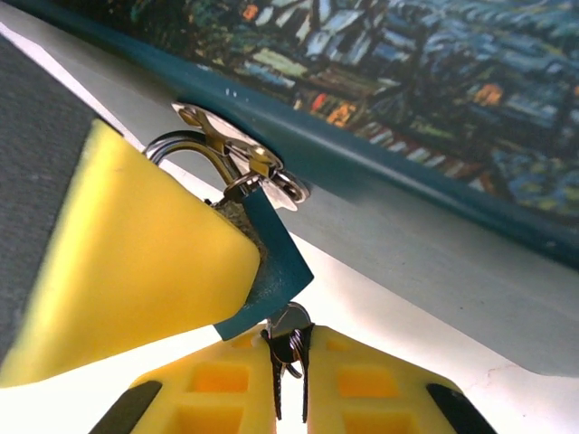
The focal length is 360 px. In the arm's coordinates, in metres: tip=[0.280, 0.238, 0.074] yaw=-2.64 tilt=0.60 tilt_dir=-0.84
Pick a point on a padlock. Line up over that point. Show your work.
Padlock: at (272, 258)
Spot straight below the gripper: (313, 311)
Gap right in the picture ≈ -0.001 m
Gap up in the picture ≈ 0.022 m
Picture right, in the arm's axes = (cos(yaw), sin(yaw)) = (cos(-2.64), sin(-2.64)) = (-0.877, -0.481)
Picture up, in the arm's axes = (-sin(yaw), cos(yaw)) = (0.481, -0.877)
Move = gap right · picture right + gap up · picture up = -0.001 · (-0.877, -0.481) + 0.022 · (0.481, -0.877) = (0.011, -0.019) m
Goal = tip + move = (0.280, 0.238) + (0.011, -0.019) = (0.291, 0.219) m
Distance to move = √(0.011² + (-0.019)²) = 0.022 m
Lined up before the move (within 0.02 m)? 0.022 ≥ 0.02, so no
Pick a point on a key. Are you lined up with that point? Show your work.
Key: at (291, 318)
Spot straight below the gripper: (313, 311)
Gap right in the picture ≈ 0.001 m
Gap up in the picture ≈ 0.008 m
Picture right, in the arm's axes = (cos(yaw), sin(yaw)) = (cos(-2.64), sin(-2.64)) = (-0.877, -0.481)
Picture up, in the arm's axes = (-sin(yaw), cos(yaw)) = (0.481, -0.877)
Move = gap right · picture right + gap up · picture up = 0.001 · (-0.877, -0.481) + 0.008 · (0.481, -0.877) = (0.003, -0.007) m
Goal = tip + move = (0.280, 0.238) + (0.003, -0.007) = (0.283, 0.231) m
Distance to move = √(0.003² + (-0.007)²) = 0.008 m
Lined up (within 0.02 m)? 0.008 < 0.02, so yes
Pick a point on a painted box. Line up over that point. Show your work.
Painted box: at (434, 81)
Spot straight below the gripper: (313, 311)
Gap right in the picture ≈ 0.025 m
Gap up in the picture ≈ 0.044 m
Picture right, in the arm's axes = (cos(yaw), sin(yaw)) = (cos(-2.64), sin(-2.64)) = (-0.877, -0.481)
Picture up, in the arm's axes = (-sin(yaw), cos(yaw)) = (0.481, -0.877)
Move = gap right · picture right + gap up · picture up = 0.025 · (-0.877, -0.481) + 0.044 · (0.481, -0.877) = (-0.001, -0.051) m
Goal = tip + move = (0.280, 0.238) + (-0.001, -0.051) = (0.279, 0.187) m
Distance to move = √((-0.001)² + (-0.051)²) = 0.051 m
Lined up before the move (within 0.02 m)? 0.051 ≥ 0.02, so no
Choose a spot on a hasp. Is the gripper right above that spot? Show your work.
Hasp: at (258, 166)
Spot straight below the gripper: (313, 311)
Gap right in the picture ≈ -0.002 m
Gap up in the picture ≈ 0.040 m
Picture right, in the arm's axes = (cos(yaw), sin(yaw)) = (cos(-2.64), sin(-2.64)) = (-0.877, -0.481)
Picture up, in the arm's axes = (-sin(yaw), cos(yaw)) = (0.481, -0.877)
Move = gap right · picture right + gap up · picture up = -0.002 · (-0.877, -0.481) + 0.040 · (0.481, -0.877) = (0.021, -0.034) m
Goal = tip + move = (0.280, 0.238) + (0.021, -0.034) = (0.301, 0.204) m
Distance to move = √(0.021² + (-0.034)²) = 0.040 m
Lined up (within 0.02 m)? 0.040 ≥ 0.02, so no
